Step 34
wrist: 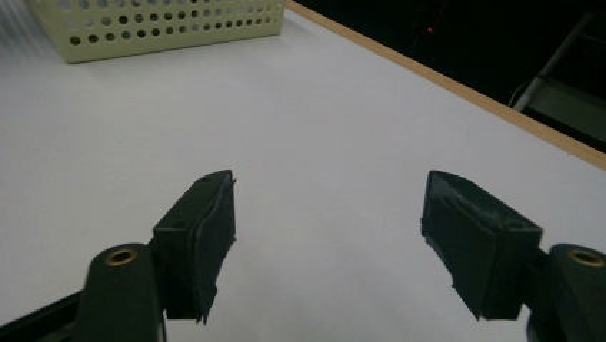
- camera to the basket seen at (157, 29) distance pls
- approximately 13.1 inches
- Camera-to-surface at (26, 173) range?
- approximately 7.8 inches
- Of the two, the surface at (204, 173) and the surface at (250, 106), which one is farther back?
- the surface at (250, 106)
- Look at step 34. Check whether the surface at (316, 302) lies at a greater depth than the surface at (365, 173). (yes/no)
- no
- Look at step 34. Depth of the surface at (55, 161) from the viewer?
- approximately 8.2 inches
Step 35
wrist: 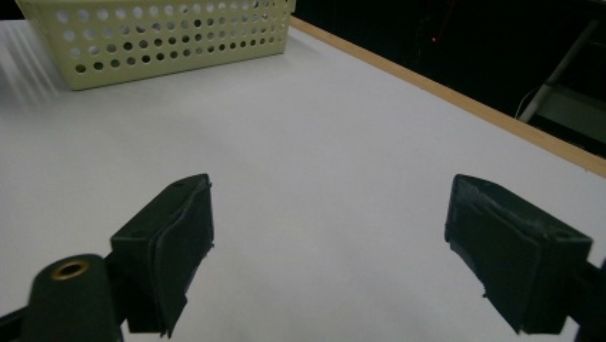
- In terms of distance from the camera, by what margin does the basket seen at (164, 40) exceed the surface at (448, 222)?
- approximately 9.0 inches
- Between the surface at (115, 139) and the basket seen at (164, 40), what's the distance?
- approximately 5.2 inches
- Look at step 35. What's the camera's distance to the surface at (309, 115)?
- approximately 12.9 inches
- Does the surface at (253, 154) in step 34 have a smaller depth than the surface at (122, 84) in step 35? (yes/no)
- yes
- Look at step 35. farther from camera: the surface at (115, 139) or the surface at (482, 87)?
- the surface at (482, 87)
